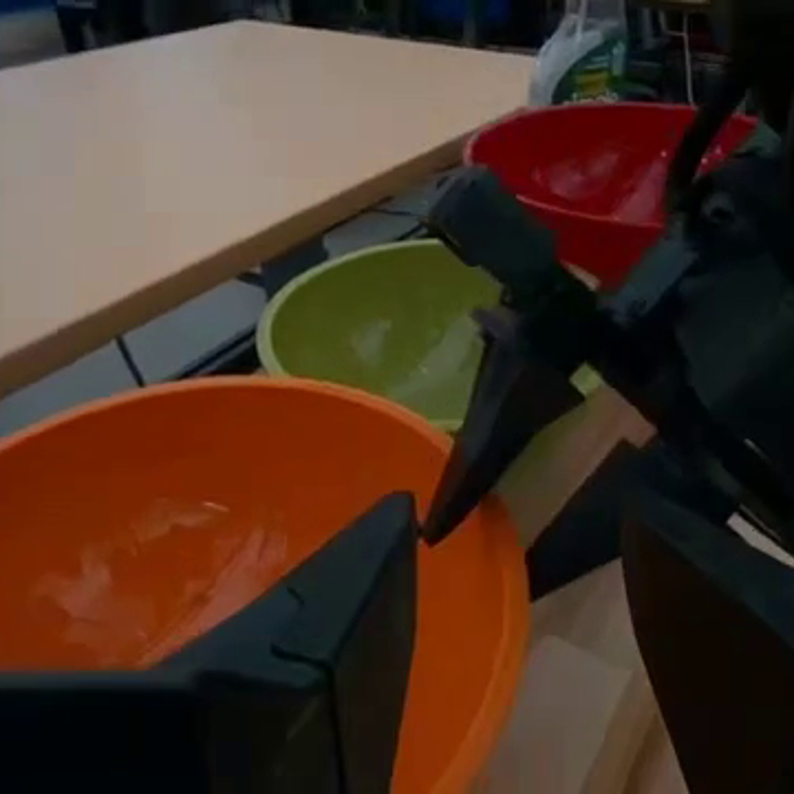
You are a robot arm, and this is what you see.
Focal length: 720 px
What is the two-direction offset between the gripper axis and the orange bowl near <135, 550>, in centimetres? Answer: left: 14.8 centimetres, down: 10.2 centimetres
